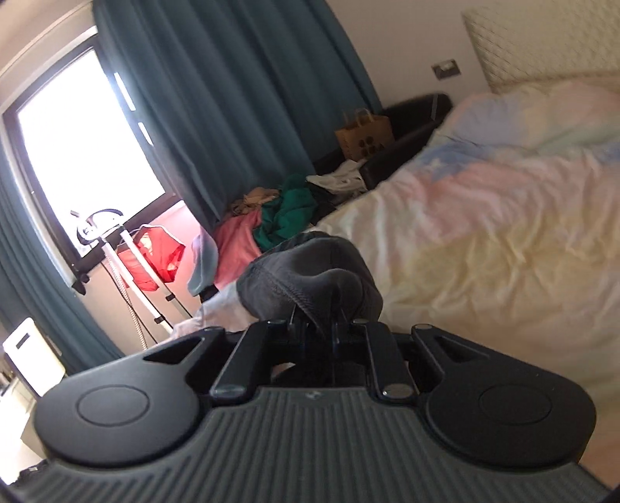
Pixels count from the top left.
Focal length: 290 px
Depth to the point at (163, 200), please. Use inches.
The point at (163, 200) sits about 62.7 in away.
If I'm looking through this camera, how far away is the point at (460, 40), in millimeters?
It's roughly 993 mm from the lens.
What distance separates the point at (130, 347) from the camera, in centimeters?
I'd say 150.1 cm.
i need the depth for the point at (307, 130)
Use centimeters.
Somewhere near 166.5 cm.
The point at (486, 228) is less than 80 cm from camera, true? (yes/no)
yes
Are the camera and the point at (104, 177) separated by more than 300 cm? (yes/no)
no
